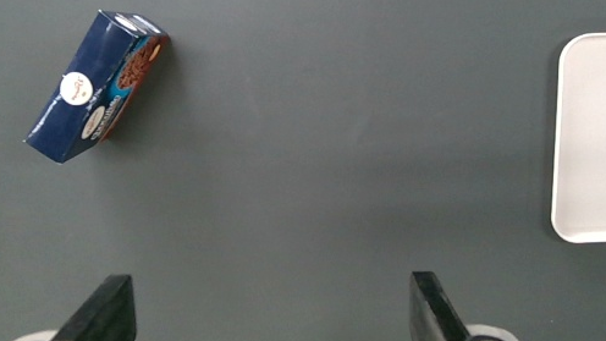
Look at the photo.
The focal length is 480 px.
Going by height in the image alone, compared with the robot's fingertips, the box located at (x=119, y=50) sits higher.
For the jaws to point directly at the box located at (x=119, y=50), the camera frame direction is up.
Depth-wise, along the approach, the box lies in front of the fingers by 31cm.
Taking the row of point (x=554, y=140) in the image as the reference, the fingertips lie below it.
